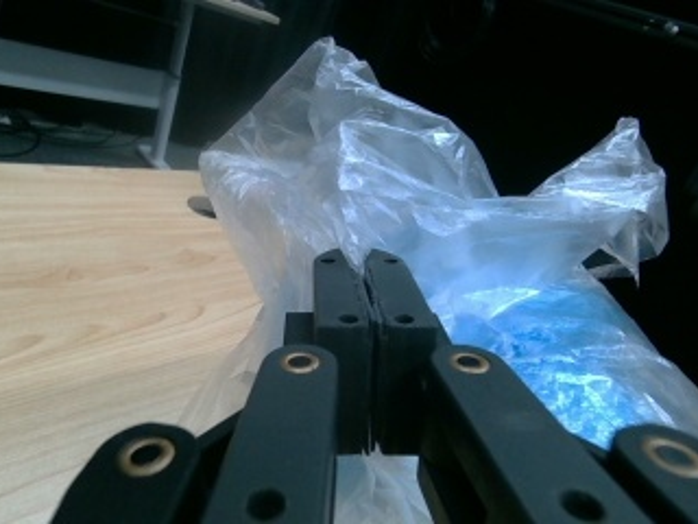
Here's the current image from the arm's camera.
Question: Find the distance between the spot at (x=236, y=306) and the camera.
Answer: about 0.387 m

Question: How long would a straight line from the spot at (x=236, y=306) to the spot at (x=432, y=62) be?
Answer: about 1.293 m

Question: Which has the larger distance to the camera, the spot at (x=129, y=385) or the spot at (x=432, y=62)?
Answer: the spot at (x=432, y=62)

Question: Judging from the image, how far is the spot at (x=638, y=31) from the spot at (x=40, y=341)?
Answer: about 1.189 m

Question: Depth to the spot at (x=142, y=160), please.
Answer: about 1.882 m

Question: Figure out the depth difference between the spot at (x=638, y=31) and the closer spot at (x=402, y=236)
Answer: about 0.865 m

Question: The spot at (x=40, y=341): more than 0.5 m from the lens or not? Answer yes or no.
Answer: no

